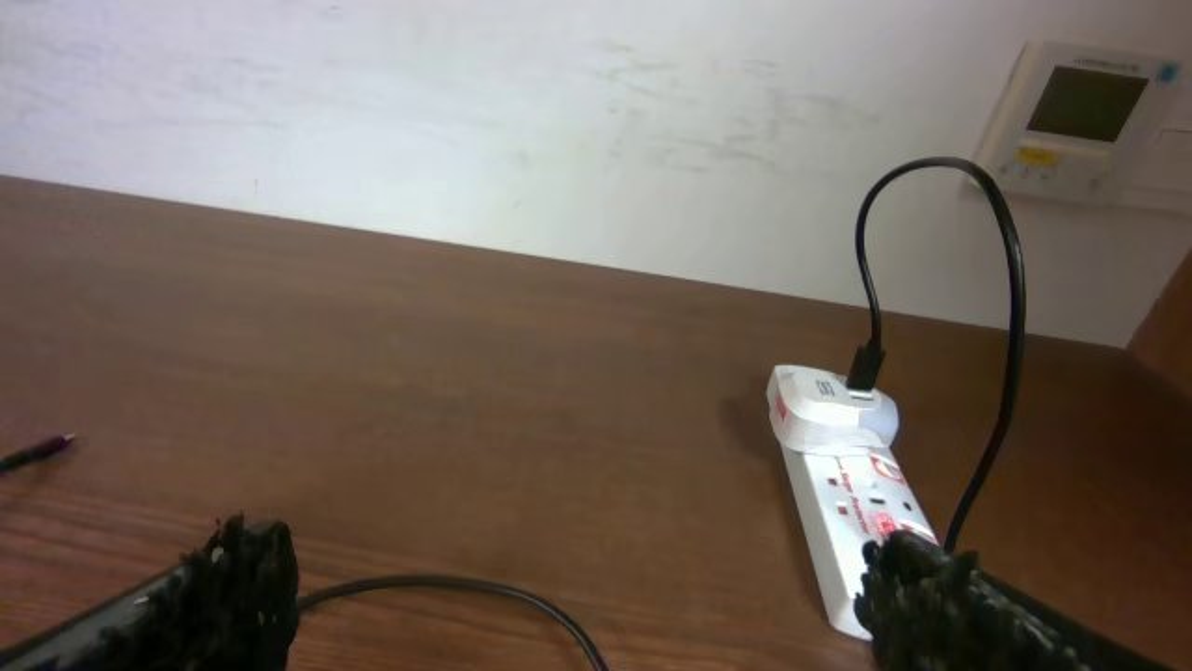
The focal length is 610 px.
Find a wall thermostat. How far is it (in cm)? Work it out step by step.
Location: (1086, 99)
Edges: (998, 110), (1152, 136)
Apparent size = sqrt((1152 - 998)^2 + (136 - 110)^2) = 156 px
Actual size ≈ 13.7 cm
Depth = focal length * actual size / apparent size = 610 * 13.7 / 156 = 53.6 cm
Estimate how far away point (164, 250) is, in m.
0.53
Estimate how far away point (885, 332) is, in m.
0.59
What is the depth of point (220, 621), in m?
0.08
